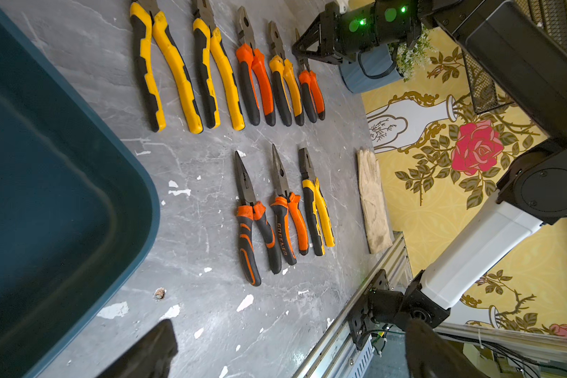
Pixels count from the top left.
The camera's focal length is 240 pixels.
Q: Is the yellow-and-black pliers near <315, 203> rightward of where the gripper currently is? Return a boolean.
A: true
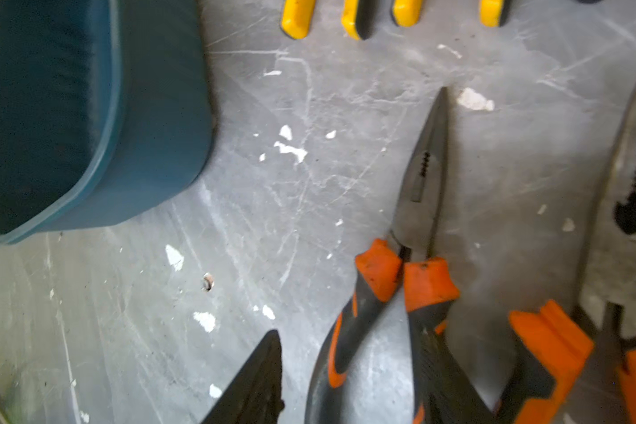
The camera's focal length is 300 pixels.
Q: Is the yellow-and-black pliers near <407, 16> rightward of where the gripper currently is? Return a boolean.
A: true
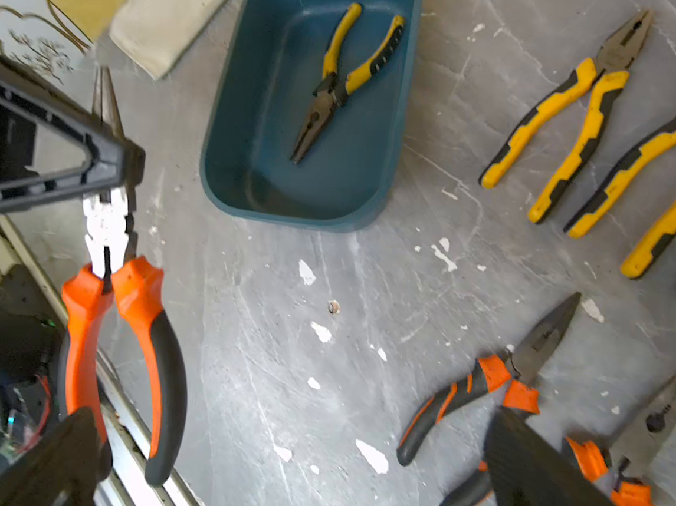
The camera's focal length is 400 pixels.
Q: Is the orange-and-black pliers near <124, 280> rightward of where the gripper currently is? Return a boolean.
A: false
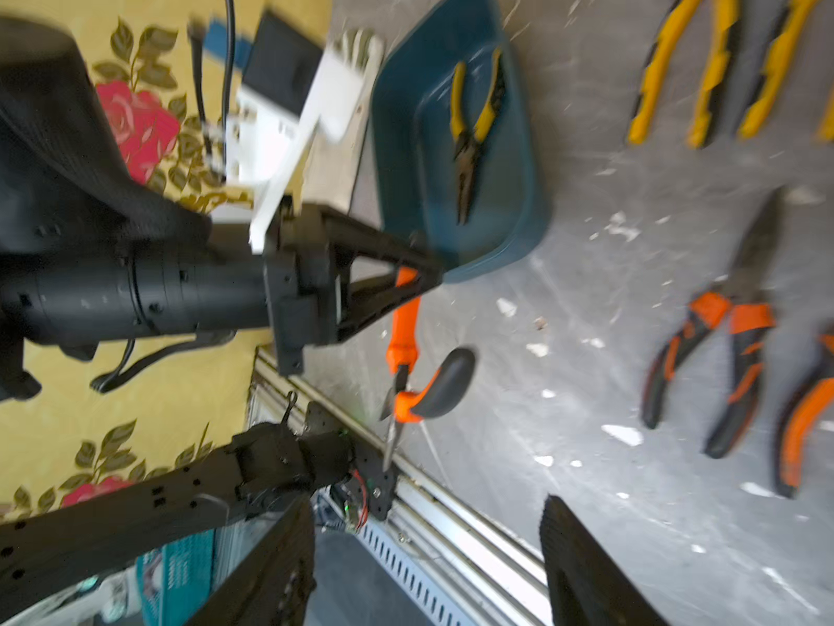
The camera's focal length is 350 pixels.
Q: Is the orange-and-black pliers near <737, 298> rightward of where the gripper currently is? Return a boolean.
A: true
